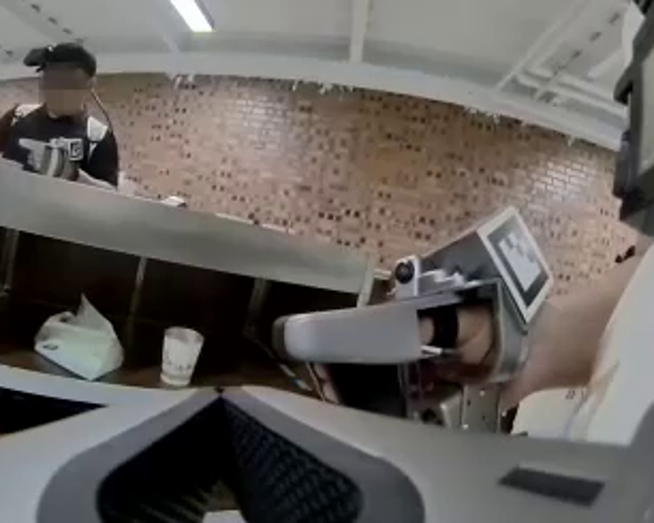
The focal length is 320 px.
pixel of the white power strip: no white power strip in view
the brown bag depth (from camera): brown bag not visible
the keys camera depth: no keys in this image
